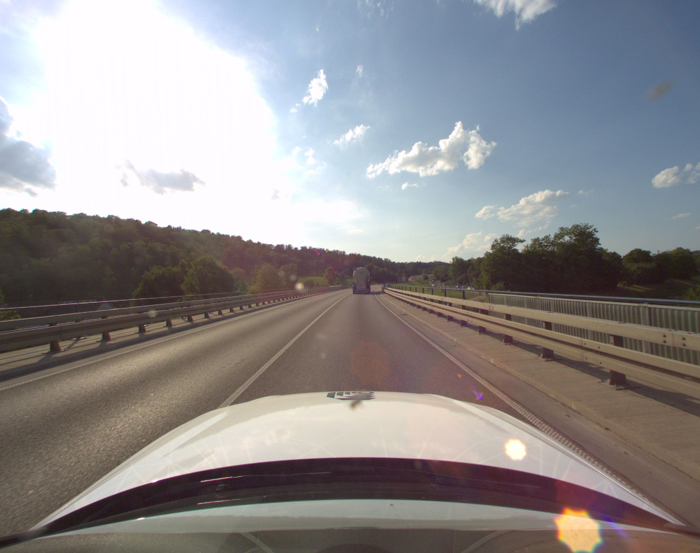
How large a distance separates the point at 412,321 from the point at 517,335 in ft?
13.4

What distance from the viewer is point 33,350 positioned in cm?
604

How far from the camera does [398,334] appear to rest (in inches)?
303

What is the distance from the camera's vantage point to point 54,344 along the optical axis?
6.52 metres

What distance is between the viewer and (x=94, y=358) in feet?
18.4

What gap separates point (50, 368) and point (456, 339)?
7956 mm

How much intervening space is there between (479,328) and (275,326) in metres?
6.17

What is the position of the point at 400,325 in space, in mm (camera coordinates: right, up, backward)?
(1626, -1578, -9442)

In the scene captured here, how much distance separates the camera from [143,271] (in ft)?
225

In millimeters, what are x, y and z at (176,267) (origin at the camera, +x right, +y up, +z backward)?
(-42242, 2052, -70358)

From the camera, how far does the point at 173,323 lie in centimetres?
990

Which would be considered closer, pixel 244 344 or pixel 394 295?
pixel 244 344

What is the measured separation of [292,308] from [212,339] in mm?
8918

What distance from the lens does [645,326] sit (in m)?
3.36

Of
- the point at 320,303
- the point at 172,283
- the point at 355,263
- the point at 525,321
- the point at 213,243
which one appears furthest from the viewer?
the point at 213,243

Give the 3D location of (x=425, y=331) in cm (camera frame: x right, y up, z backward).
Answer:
(214, -154, -820)

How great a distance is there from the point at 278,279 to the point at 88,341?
226 ft

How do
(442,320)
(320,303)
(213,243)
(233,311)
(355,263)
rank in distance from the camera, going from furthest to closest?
(213,243), (355,263), (320,303), (233,311), (442,320)

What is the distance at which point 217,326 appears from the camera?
9513 millimetres

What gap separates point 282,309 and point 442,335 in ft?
32.7

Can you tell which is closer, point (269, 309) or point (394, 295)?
point (269, 309)

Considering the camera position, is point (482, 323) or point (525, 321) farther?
point (482, 323)

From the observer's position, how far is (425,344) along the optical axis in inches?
256
